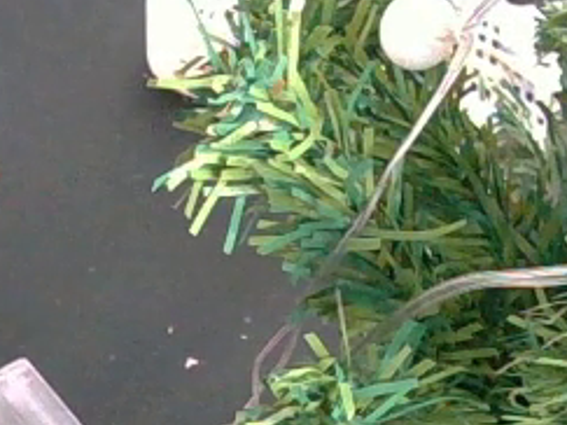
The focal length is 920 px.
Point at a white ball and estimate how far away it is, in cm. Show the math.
Pixel: (418, 24)
Edge pixels: (390, 58), (447, 1)
Size in pixels = √((447 - 390)² + (58 - 1)²) = 81 px
Actual size ≈ 1.5 cm
Depth = focal length × actual size / size in pixels = 920 × 1.5 / 81 = 17.0 cm
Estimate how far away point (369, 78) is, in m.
0.180
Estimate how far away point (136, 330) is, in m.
0.411
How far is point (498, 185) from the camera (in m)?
0.194
